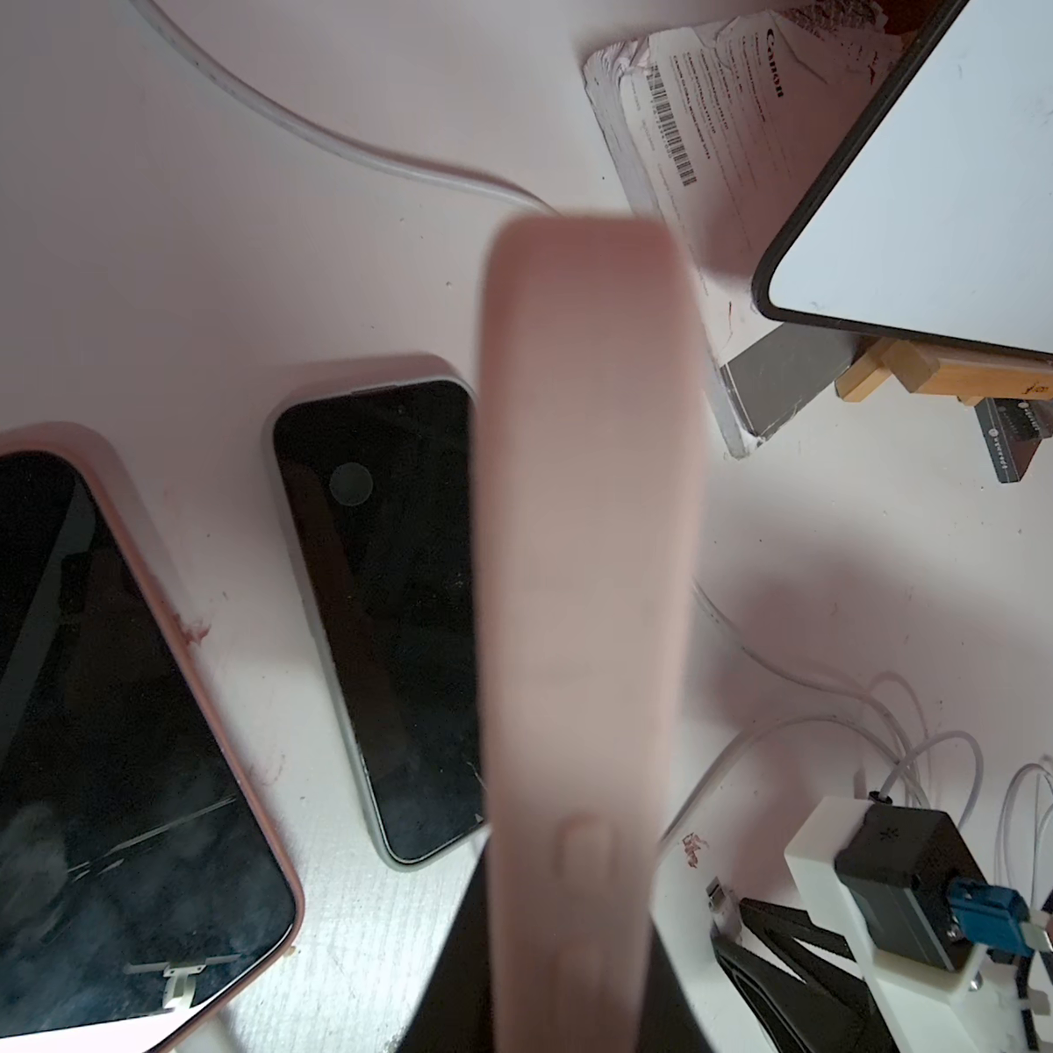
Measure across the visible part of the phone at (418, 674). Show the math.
True size ≈ 14.7 cm
Endpoints: (365, 390), (450, 844)
Size in the image = √((450 − 365)² + (844 − 390)²) = 462 px
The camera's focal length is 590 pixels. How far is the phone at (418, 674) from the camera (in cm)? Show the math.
Distance = focal length × true size ÷ size in the image = 590 × 14.7 ÷ 462 = 18.8 cm
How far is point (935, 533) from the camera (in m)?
0.413
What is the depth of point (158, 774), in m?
0.157
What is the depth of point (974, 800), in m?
0.421
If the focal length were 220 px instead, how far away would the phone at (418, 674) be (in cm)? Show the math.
Distance = focal length × true size ÷ size in the image = 220 × 14.7 ÷ 462 = 7.0 cm
